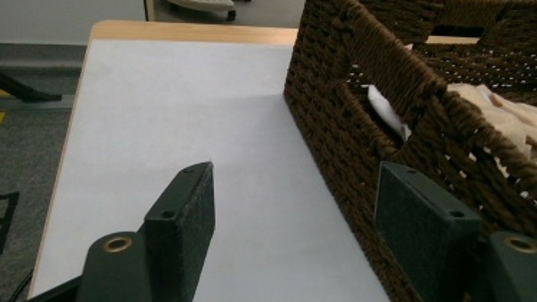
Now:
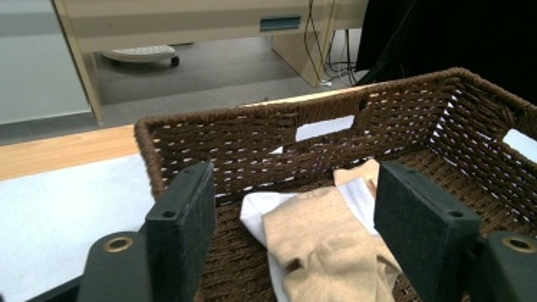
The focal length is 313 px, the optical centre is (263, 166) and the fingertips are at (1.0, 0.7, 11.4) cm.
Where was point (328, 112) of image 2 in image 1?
[468, 15]
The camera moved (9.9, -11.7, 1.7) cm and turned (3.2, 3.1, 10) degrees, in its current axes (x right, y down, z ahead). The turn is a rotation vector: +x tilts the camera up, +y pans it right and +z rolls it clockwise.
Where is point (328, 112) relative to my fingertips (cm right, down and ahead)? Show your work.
Same point in image 1: (468, 15)
Lens distortion: small
Corrected for the turn = (468, 15) rotated by (-3.2, -3.1, -10) degrees = (414, 10)
Shift in y = 10 - 112 = -102 px
Pixels from centre = 10 - 166 = -156 px
Depth = (focal length * move down - pixels from centre * move ahead) / shift = (313 * (-11.7) - (-156) * 1.7) / (-102) = (-3662.1 - (-265.2)) / (-102) = -3396.9 / (-102) = 33.3 cm
Right of the camera = (x - centre x) * depth / focal length = (328 - 263) * 33.3 / 313 = 6.9 cm
Down from the camera = (y - centre y) * depth / focal length = (112 - 166) * 33.3 / 313 = -5.7 cm
Offset = (right, down, depth) - fingertips = (6.9, -5.7, 33.3) - (1.0, 0.7, 11.4) = (5.9, -6.4, 21.9) cm
Between the fingers? no
